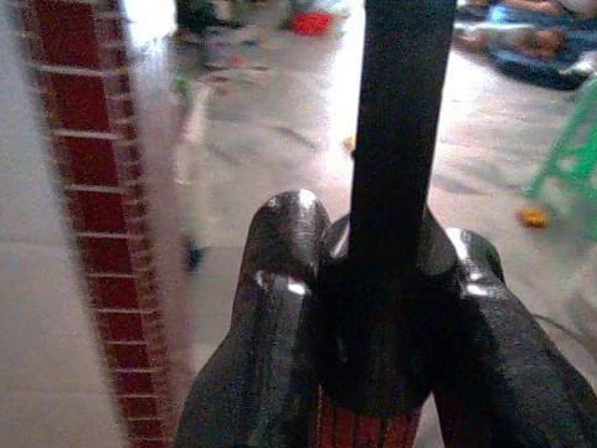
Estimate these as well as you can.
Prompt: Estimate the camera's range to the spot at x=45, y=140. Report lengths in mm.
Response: ~411 mm

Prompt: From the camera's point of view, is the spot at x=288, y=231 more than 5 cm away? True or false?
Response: true

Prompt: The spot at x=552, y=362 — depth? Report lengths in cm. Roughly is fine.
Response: ~6 cm

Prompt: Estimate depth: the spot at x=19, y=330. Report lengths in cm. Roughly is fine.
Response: ~55 cm

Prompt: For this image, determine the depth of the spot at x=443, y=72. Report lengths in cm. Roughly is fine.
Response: ~6 cm

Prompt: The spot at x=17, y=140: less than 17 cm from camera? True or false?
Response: false

